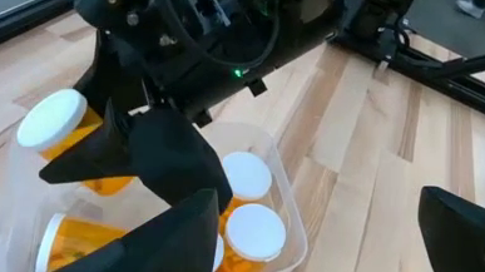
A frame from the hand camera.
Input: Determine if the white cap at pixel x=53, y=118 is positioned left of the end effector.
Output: Yep
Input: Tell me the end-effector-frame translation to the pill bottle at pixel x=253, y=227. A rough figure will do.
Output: Left: 3cm, down: 11cm, forward: 16cm
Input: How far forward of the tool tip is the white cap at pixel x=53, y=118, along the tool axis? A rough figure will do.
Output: 14cm
